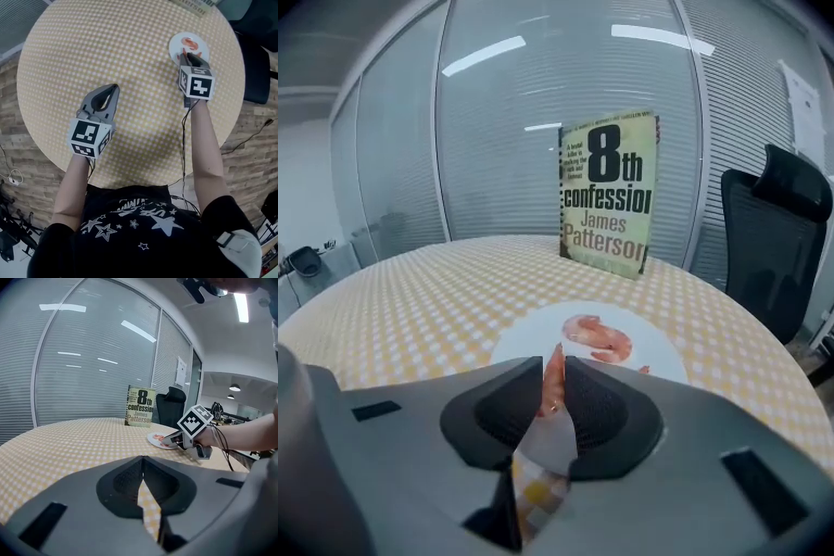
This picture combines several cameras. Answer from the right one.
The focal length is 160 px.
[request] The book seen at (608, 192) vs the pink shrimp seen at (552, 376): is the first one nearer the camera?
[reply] Nope
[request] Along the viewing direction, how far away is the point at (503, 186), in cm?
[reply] 57.5 cm, roughly.
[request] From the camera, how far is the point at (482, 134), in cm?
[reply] It's roughly 48.7 cm from the lens.
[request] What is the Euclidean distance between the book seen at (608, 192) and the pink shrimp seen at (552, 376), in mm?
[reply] That's roughly 248 mm.
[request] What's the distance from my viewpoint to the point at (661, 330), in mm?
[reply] 151 mm or so.
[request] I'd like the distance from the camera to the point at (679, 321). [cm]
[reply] It's 15.8 cm away.
